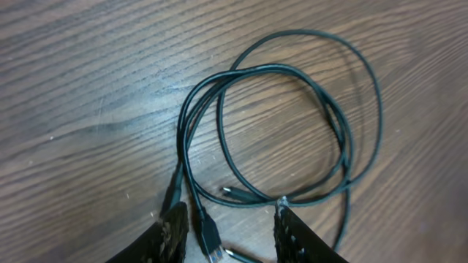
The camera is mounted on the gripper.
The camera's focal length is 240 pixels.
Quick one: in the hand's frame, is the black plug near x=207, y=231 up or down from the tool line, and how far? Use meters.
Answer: 0.079 m down.
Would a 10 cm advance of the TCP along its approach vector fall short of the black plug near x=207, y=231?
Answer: No.
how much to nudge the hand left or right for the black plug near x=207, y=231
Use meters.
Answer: 0.021 m left.
